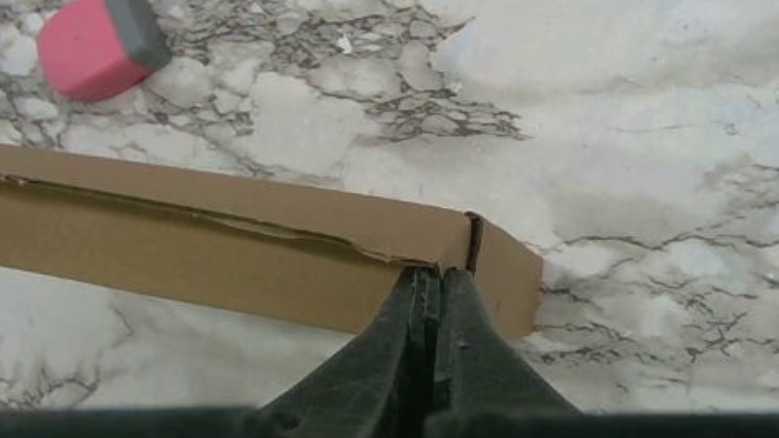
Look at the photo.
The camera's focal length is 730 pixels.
Would the pink eraser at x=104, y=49 be cut away before the middle if you cropped the photo bit by bit from its right side? No
If you had to point to where the pink eraser isn't, would you point right or left of centre? Right
